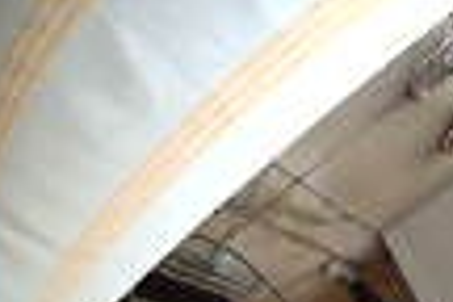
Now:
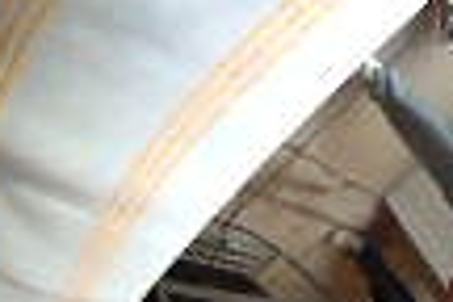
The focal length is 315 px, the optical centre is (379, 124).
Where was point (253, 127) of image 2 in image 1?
[173, 210]
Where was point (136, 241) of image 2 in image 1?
[87, 280]
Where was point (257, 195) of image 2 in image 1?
[254, 219]
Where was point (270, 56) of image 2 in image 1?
[178, 157]
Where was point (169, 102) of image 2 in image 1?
[99, 187]
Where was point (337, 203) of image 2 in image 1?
[334, 235]
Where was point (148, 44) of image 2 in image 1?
[76, 145]
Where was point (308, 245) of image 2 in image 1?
[300, 274]
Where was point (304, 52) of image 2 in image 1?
[209, 154]
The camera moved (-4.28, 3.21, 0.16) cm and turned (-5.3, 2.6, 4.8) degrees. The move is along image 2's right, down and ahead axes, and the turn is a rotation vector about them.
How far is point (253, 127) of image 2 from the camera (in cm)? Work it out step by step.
Same point in image 1: (173, 210)
Lens distortion: too large to triangulate
Depth by eye ≈ 11.5 cm
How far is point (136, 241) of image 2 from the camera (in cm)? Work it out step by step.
Same point in image 1: (87, 280)
Lens distortion: too large to triangulate
Depth by eye ≈ 11.3 cm
